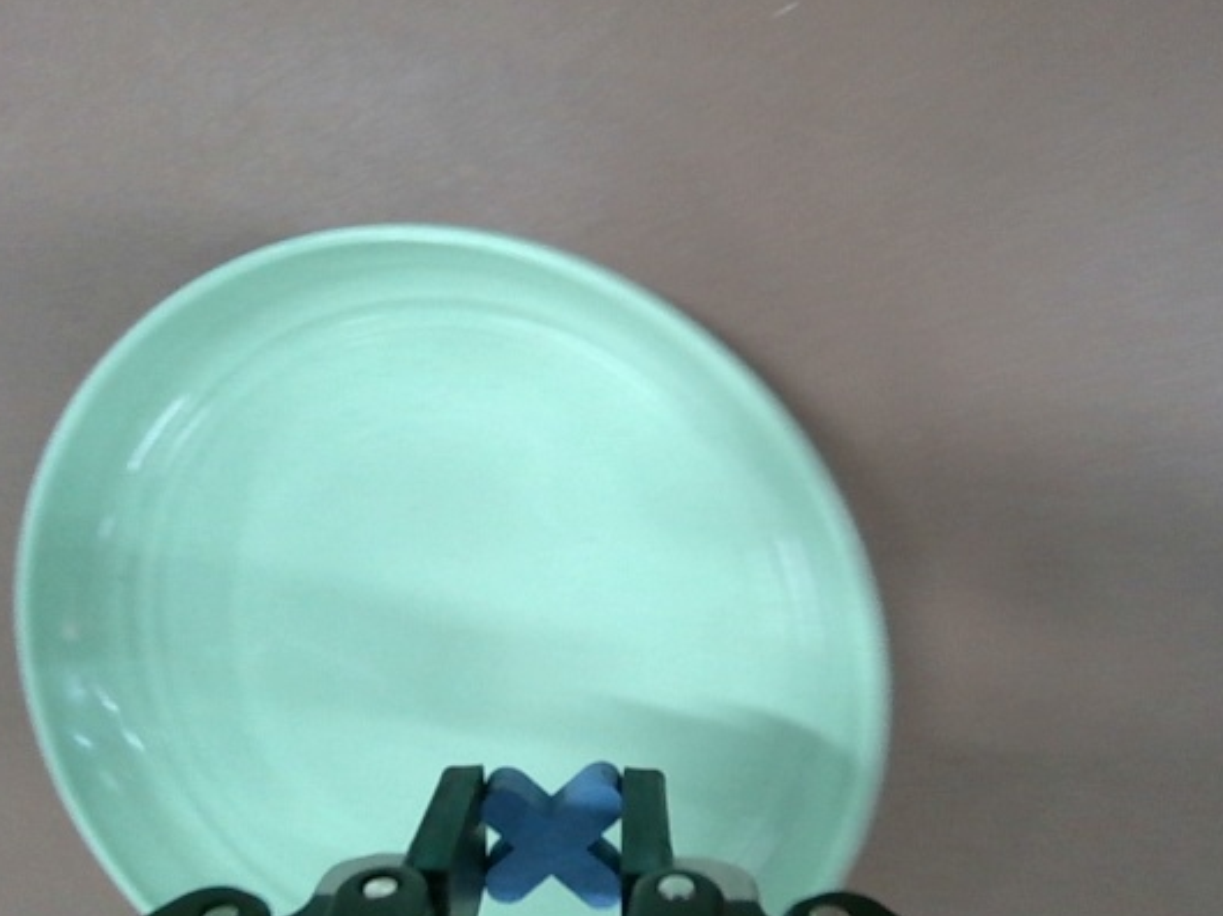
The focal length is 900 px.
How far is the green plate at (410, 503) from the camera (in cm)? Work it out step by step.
Physical size: about 19.0 cm
Edge pixels: (19, 571), (867, 567)
Size in the image = sqrt((867 - 19)^2 + (571 - 567)^2) = 848 px
Distance from the camera = focal length * physical size / size in the image = 900 * 19.0 / 848 = 20.2 cm
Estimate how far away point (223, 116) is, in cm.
20.5
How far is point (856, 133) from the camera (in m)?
0.187
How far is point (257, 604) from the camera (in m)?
0.224
